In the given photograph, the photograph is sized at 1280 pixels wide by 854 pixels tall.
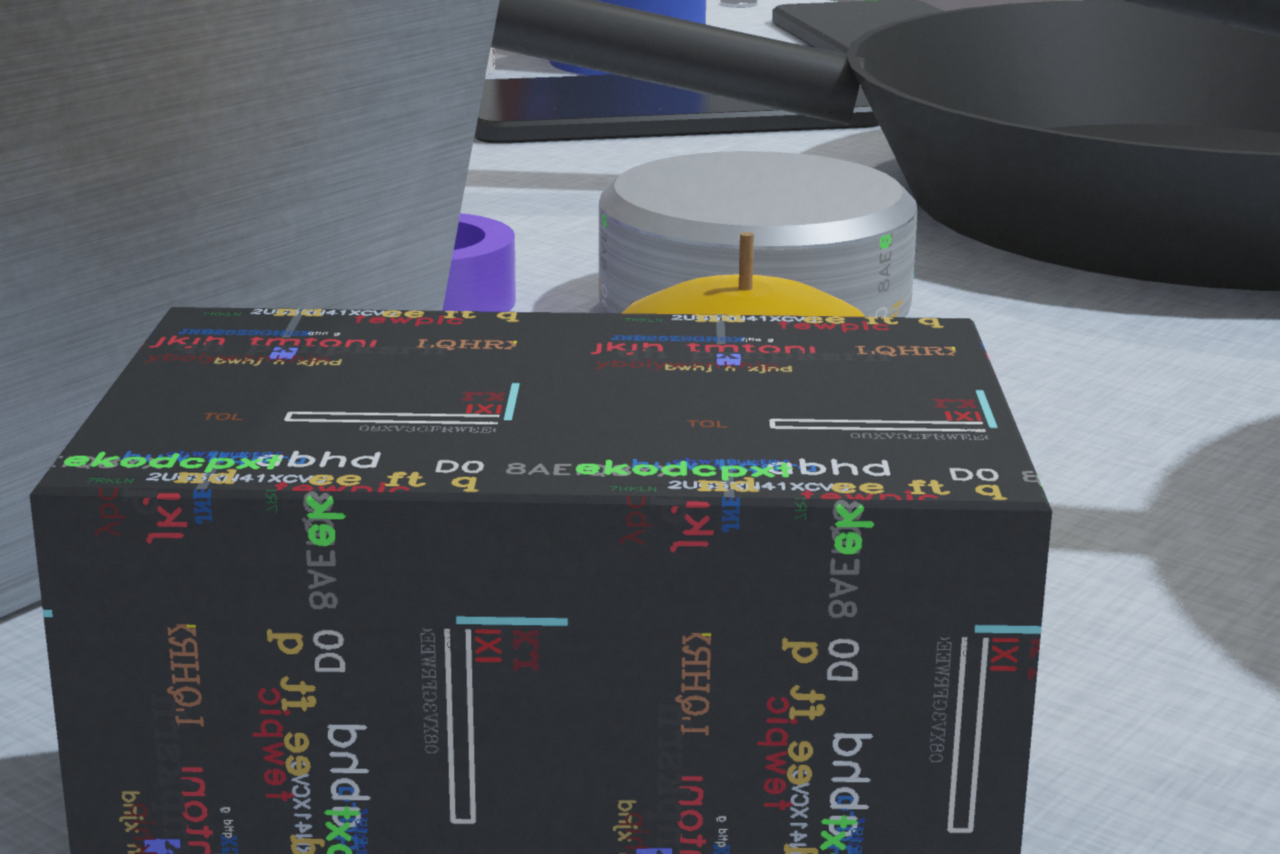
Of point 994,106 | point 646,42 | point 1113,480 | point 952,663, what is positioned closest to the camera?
point 952,663

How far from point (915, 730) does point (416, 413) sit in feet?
0.255

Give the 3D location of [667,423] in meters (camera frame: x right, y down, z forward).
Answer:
(0.004, 0.000, 0.267)

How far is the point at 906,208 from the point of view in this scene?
0.526 m

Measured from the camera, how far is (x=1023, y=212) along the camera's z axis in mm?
585

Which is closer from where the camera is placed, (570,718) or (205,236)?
(570,718)

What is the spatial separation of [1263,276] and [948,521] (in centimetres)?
35.4

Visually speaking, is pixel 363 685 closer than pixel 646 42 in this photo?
Yes

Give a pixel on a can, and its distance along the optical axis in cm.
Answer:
[772, 198], 52.6 cm

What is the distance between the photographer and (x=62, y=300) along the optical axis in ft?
1.146

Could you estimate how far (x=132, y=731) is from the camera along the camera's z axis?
0.846ft

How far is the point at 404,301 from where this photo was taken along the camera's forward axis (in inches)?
16.96

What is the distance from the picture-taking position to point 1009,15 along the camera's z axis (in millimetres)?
740

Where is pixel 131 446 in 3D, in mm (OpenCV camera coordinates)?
(-65, 3, 258)

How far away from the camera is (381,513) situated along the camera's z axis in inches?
9.68

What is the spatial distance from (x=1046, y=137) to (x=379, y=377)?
0.320m

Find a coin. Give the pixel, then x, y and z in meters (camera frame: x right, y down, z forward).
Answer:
(739, 3), at (0.049, -0.208, 0.986)

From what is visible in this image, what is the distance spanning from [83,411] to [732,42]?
0.333 m

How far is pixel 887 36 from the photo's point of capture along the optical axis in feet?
2.281
